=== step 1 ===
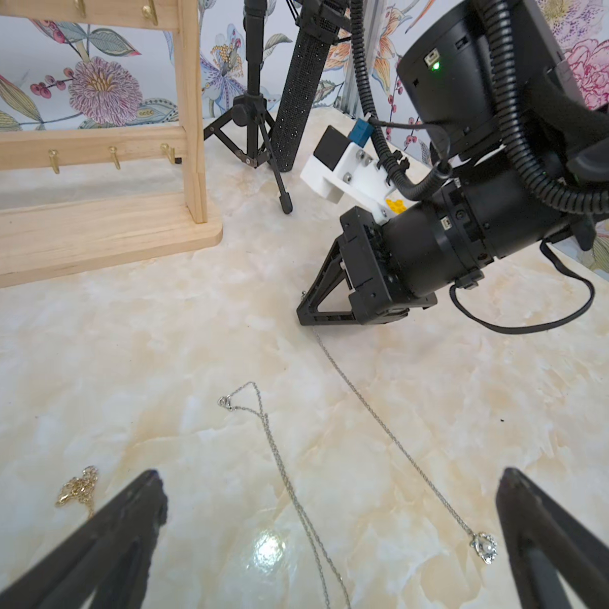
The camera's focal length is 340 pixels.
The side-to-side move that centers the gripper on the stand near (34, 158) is 22.2 cm left.
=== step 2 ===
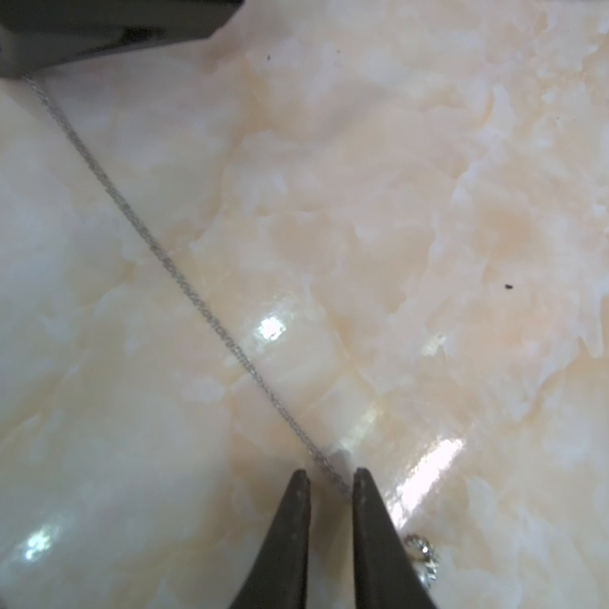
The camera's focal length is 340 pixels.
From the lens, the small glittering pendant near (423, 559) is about 10.1 cm away.
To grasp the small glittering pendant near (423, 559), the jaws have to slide right.
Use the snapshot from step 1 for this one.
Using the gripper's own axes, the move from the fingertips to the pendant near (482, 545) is 9.2 cm right, 13.6 cm down and 6.1 cm forward.
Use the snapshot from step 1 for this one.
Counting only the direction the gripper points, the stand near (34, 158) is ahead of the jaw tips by 20.8 cm.
